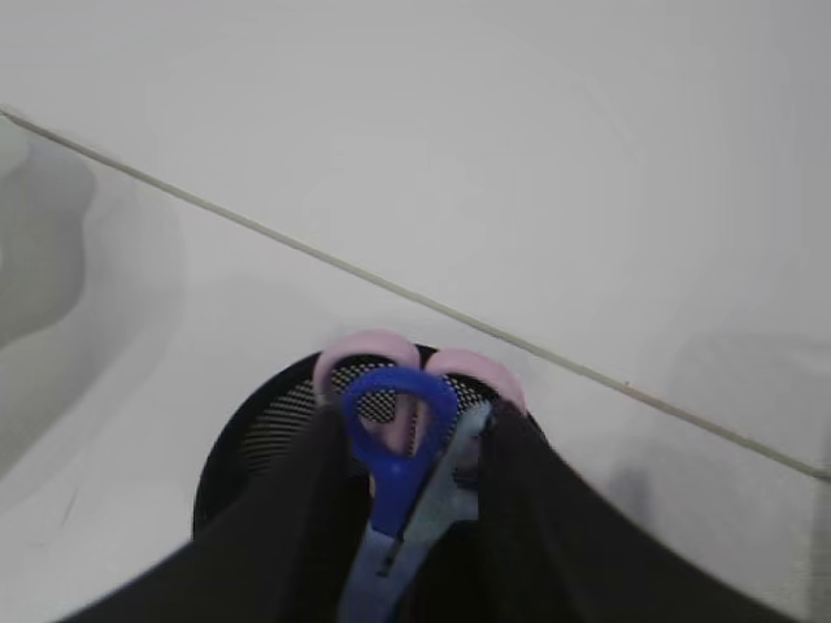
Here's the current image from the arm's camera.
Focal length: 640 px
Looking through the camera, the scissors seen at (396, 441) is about 15.0 centimeters away.
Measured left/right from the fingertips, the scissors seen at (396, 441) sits 0.3 centimeters left.
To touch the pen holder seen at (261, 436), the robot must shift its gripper 3.6 centimeters left, 2.3 centimeters down and 2.6 centimeters forward.
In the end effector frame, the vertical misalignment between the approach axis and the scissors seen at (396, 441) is 2.2 centimeters down.
